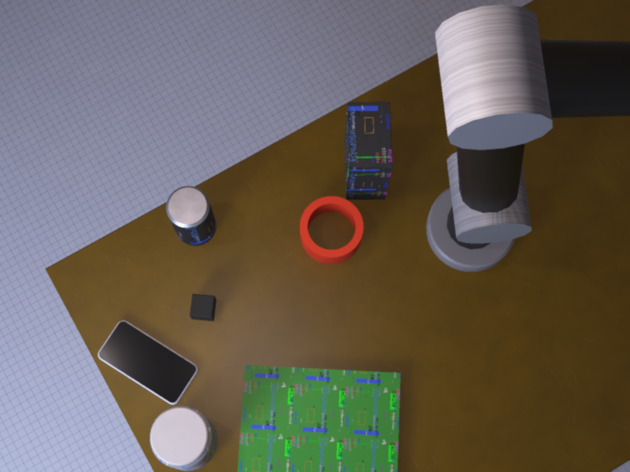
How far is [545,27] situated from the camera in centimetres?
181.0

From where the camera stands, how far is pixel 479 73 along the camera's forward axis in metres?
1.059

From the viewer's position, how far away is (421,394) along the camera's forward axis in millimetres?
1653

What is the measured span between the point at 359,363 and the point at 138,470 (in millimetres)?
821

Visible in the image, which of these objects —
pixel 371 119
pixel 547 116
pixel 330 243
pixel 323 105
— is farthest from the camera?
pixel 323 105

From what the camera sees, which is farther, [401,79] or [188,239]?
[401,79]

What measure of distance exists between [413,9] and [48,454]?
4.357 ft

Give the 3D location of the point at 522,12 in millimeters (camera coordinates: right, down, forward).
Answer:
(211, -227, 1078)

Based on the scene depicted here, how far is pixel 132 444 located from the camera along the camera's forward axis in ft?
7.530

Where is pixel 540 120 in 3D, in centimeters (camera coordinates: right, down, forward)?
(22.7, -11.6, 107.0)

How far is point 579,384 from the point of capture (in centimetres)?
165.7

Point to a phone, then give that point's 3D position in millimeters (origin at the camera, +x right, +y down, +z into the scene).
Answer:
[148,362], at (-260, 197, 1657)

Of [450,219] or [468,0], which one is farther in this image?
[468,0]

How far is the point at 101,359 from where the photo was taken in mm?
1659

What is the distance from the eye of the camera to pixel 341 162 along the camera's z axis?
174.8 centimetres

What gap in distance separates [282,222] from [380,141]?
240mm

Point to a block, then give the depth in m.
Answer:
(202,307), 1.652 m

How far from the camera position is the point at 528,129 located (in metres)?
1.092

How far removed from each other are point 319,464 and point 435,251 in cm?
38.1
